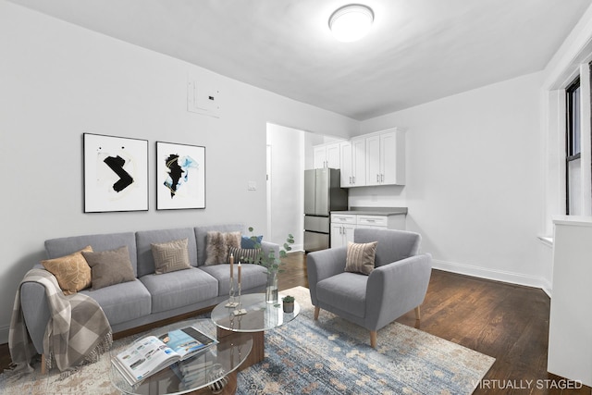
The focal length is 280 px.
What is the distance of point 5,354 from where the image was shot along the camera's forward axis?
84.7 inches

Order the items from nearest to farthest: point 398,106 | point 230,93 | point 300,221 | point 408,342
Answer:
point 408,342, point 230,93, point 398,106, point 300,221

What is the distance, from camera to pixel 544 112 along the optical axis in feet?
11.6

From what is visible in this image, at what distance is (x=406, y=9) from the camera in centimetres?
239

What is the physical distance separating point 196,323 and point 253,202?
228cm

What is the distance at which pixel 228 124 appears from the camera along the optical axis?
3836mm

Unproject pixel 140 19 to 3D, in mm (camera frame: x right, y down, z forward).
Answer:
(-1461, -1664, 2617)

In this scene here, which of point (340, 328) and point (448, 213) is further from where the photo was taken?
point (448, 213)

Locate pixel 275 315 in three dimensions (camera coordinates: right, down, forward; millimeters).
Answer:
(-148, 842, 1985)

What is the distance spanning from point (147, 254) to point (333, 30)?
286cm

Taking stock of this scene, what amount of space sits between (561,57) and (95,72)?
16.0 ft

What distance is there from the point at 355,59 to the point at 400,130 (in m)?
2.07

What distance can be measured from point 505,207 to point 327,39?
3363 mm

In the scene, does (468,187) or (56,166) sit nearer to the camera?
(56,166)

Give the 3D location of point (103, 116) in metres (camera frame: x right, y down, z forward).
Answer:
(-1.97, -0.83, 2.85)

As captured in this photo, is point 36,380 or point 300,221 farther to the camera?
point 300,221

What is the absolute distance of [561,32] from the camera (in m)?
2.77

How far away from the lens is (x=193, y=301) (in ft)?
8.60

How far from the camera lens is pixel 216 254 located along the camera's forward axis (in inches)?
127

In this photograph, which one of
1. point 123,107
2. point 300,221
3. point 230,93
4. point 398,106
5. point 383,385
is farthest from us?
point 300,221

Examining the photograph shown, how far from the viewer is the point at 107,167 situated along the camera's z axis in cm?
287

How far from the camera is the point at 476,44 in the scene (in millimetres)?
2969

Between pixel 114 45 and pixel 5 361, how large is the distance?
116 inches
